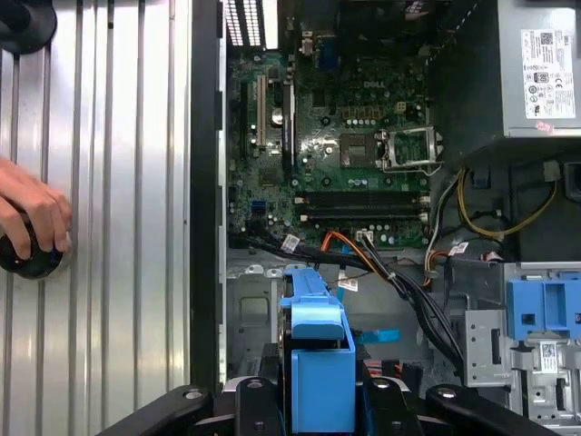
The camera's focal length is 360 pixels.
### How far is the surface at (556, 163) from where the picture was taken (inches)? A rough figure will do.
14 inches.

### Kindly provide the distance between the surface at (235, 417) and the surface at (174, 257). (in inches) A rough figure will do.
15 inches.

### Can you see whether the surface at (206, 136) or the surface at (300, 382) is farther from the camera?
The surface at (206, 136).

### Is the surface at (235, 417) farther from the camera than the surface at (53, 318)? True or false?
False.

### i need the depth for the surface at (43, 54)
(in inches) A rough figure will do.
18 inches.

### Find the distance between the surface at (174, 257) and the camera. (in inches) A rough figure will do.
18 inches.

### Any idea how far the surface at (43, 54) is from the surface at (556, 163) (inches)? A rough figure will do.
24 inches.

